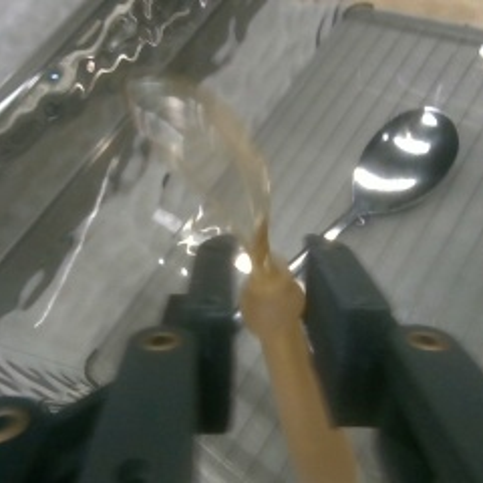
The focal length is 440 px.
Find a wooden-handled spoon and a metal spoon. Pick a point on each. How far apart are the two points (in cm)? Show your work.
Wooden-handled spoon: at (278, 310), depth ~ 8.9 cm
Metal spoon: at (393, 168), depth ~ 18.1 cm
Offset in the image plane ~ 7.3 cm
Depth offset = 18.1 - 8.9 = 9.2 cm
Total distance = sqrt(offset in the image plane**2 + depth offset**2) = sqrt(7.3**2 + 9.2**2) = 11.7 cm
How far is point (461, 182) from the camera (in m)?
0.19
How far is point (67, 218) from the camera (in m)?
0.16
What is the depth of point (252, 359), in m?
0.18
